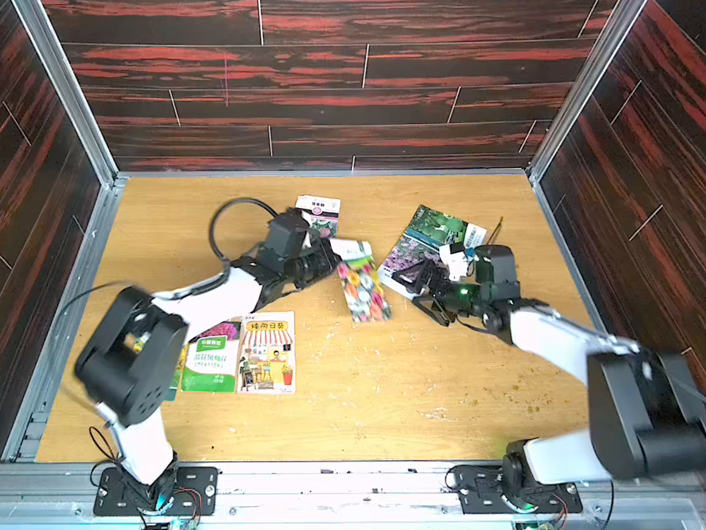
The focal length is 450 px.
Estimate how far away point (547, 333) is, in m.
0.588
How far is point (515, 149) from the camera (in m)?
1.210
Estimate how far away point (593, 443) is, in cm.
48.9
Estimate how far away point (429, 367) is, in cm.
89.2
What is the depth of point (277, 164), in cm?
124.1
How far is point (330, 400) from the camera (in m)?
0.854
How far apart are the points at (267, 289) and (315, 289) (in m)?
0.338
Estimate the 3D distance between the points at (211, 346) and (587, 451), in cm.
64.8
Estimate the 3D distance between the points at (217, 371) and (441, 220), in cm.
64.6
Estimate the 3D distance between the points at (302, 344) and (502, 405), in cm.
40.1
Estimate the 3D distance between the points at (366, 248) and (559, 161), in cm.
59.7
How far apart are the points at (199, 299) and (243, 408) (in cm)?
39.3
